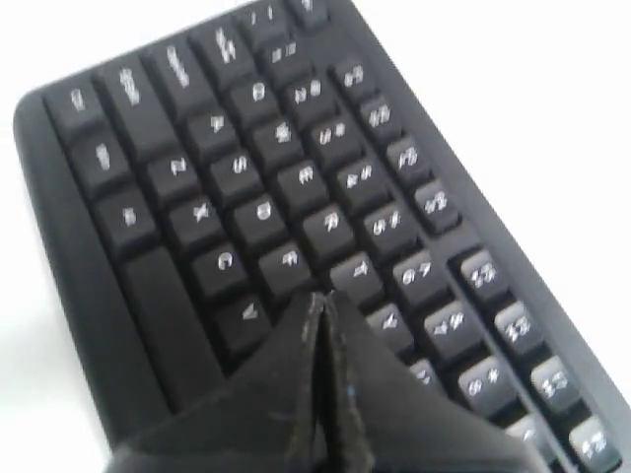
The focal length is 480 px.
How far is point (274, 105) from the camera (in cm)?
17.9
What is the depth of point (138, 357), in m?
0.152
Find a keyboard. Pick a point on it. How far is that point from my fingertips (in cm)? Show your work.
Where the fingertips would meet: at (321, 353), depth ~ 12.0 cm
Keyboard: at (248, 162), depth ~ 17.1 cm
Ahead = object depth - fingertip depth = 17.1 - 12.0 = 5.1 cm
Right of the fingertips ~ -2.5 cm
Down from the fingertips ~ -5.3 cm
Distance = sqrt(ahead**2 + right**2 + down**2) = sqrt(5.1**2 + (-2.5)**2 + (-5.3)**2) = 7.8 cm
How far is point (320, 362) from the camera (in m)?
0.102
